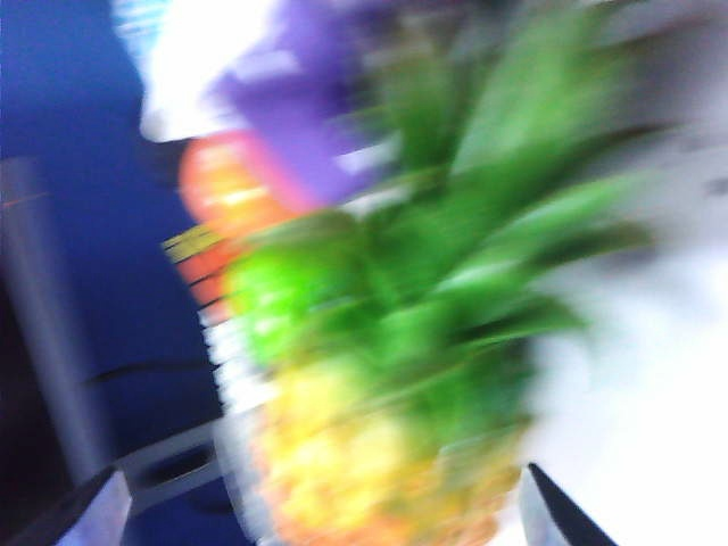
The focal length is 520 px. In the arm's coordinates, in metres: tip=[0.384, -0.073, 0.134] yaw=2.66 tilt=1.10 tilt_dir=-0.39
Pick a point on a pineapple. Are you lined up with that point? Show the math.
Pineapple: pixel (395, 420)
Spot straight below the gripper: (709, 311)
Error right in the picture ≈ -0.020 m
Error up in the picture ≈ -0.024 m
Picture right, in the arm's axes = (cos(yaw), sin(yaw)) = (cos(2.66), sin(2.66)) = (-0.886, 0.463)
Picture up, in the arm's axes = (-sin(yaw), cos(yaw)) = (-0.463, -0.886)
Move = error right · picture right + error up · picture up = -0.020 · (-0.886, 0.463) + (-0.024) · (-0.463, -0.886) = (0.029, 0.012) m
Target = tip + move = (0.384, -0.073) + (0.029, 0.012) = (0.413, -0.061) m
Distance to move = √(0.029² + 0.012²) = 0.031 m
Lined up (within 0.02 m)? 0.031 ≥ 0.02, so no
